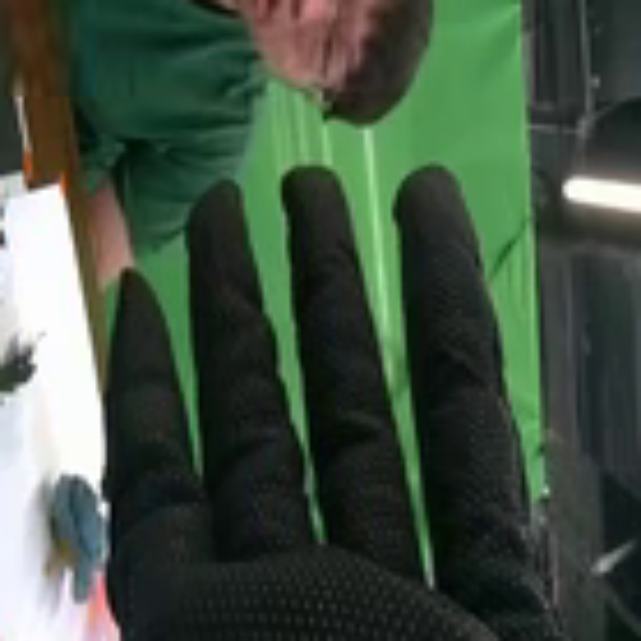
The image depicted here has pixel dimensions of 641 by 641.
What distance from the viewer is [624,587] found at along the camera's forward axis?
2422mm

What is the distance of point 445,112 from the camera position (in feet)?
5.016

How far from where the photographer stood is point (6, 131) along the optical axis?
0.339 m

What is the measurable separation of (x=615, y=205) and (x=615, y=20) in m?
0.523

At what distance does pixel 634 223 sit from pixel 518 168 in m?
1.083

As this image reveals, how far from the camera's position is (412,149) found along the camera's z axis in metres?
1.526

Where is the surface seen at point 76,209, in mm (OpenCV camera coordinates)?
(-219, -56, 465)

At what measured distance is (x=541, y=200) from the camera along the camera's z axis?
2.857 meters

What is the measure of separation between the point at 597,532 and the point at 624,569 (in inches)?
7.29

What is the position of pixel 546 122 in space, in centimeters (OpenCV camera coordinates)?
(120.9, -59.8, 277.2)

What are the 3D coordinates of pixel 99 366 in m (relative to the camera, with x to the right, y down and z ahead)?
(-0.202, 0.024, 0.475)

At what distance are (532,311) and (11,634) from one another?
5.229ft

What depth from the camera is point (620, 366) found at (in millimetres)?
2362

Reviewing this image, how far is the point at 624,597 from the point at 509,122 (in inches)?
63.29

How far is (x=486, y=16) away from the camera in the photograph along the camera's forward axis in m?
1.515

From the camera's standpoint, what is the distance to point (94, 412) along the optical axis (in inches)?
17.60

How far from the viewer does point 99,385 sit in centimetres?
46.7
